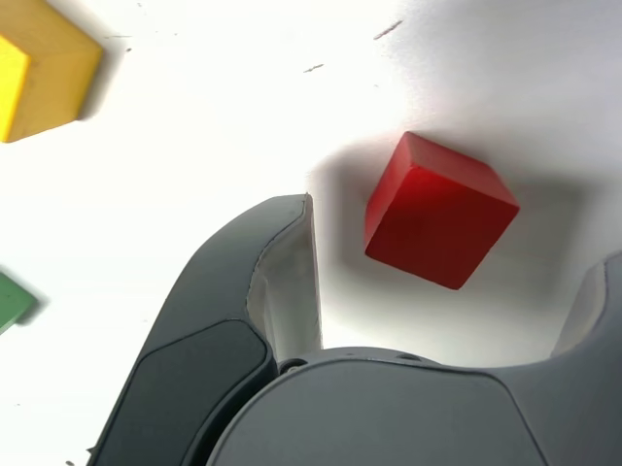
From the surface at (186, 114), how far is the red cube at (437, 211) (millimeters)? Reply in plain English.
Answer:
Approximately 116 millimetres.
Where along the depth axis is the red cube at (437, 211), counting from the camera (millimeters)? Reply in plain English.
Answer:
Around 130 millimetres.
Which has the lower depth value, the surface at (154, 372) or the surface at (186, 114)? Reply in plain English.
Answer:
I'd say the surface at (154, 372).
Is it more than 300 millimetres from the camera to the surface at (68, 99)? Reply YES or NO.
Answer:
NO
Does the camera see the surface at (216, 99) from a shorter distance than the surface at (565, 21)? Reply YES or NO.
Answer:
NO
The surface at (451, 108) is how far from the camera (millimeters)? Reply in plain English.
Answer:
Roughly 150 millimetres.
